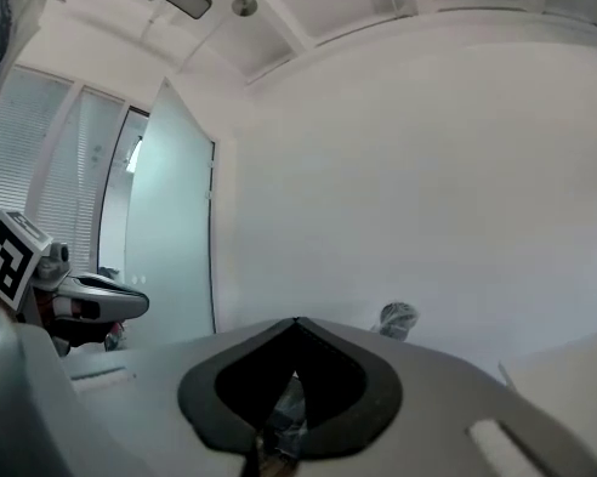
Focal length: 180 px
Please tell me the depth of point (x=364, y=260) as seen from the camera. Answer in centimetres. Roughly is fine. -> Its depth is about 103 cm.
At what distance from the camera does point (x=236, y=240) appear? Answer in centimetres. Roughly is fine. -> Depth: 166 cm.
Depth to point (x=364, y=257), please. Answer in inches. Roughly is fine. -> Depth: 41 in.
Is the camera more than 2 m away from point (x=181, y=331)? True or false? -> false
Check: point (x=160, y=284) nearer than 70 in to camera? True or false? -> true
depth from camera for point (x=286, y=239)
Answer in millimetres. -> It's about 1344 mm away.
